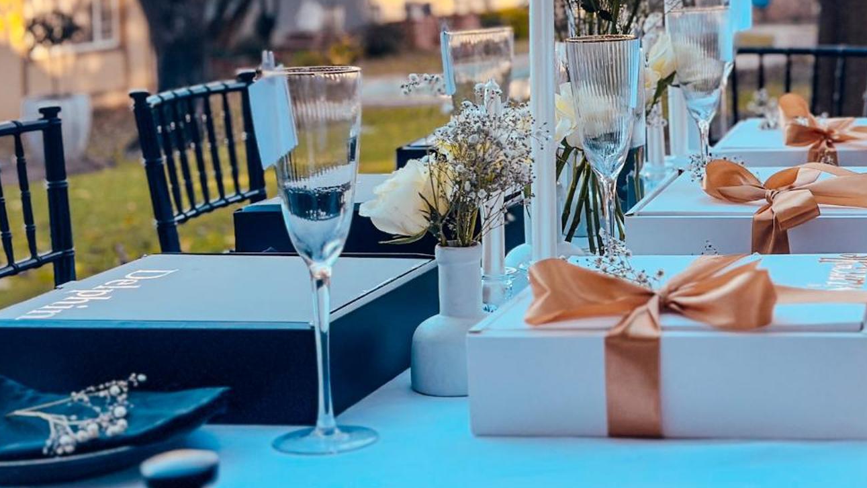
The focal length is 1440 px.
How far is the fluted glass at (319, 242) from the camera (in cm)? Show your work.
Opposite edges: (327, 66), (327, 454)
True span ≈ 34.2 cm
Span in the image = 454 - 66 = 388 px
Distance from the camera = focal length · true span / span in the image = 1440 · 34.2 / 388 = 126.9 cm
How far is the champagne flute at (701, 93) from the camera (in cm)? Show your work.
Opposite edges: (677, 8), (704, 162)
True span ≈ 23.3 cm
Span in the image = √((704 - 677)² + (162 - 8)²) = 156 px
Distance from the camera = focal length · true span / span in the image = 1440 · 23.3 / 156 = 215.1 cm
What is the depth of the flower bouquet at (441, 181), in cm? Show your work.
Opposite edges: (394, 239), (527, 108)
True span ≈ 19.2 cm
Span in the image = √((527 - 394)² + (239 - 108)²) = 187 px
Distance from the camera = focal length · true span / span in the image = 1440 · 19.2 / 187 = 147.9 cm
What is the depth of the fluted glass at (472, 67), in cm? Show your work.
Opposite edges: (456, 30), (456, 109)
True span ≈ 11.0 cm
Span in the image = 109 - 30 = 79 px
Distance from the camera = focal length · true span / span in the image = 1440 · 11.0 / 79 = 200.5 cm
